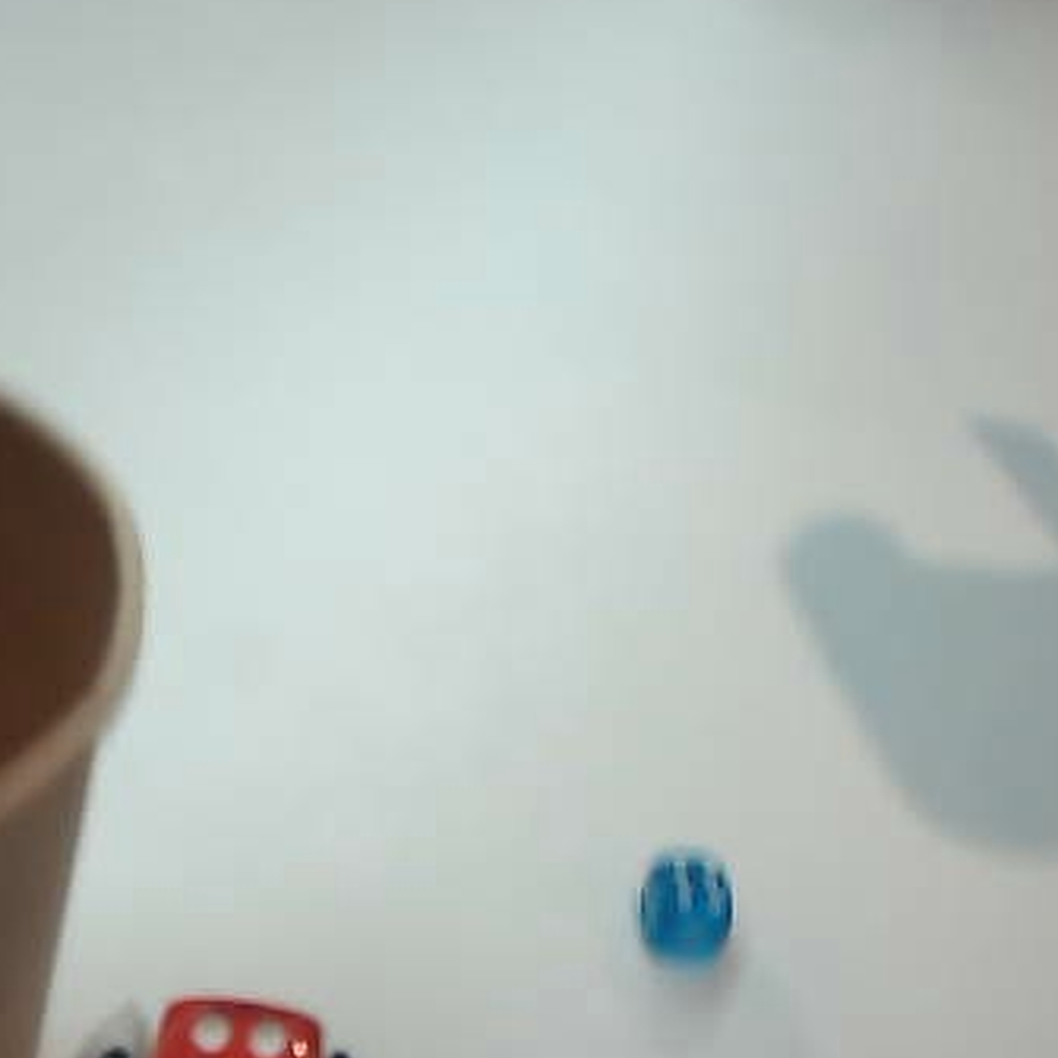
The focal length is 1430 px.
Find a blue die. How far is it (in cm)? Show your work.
Position in the image: (690, 898)
Opposite edges: (686, 851), (686, 961)
Size in pixels = 961 - 851 = 110 px
Actual size: about 1.7 cm
Distance from the camera = focal length * actual size / size in pixels = 1430 * 1.7 / 110 = 22.1 cm
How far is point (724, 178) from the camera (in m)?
0.435
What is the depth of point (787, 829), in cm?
25.1
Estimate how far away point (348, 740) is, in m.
0.251
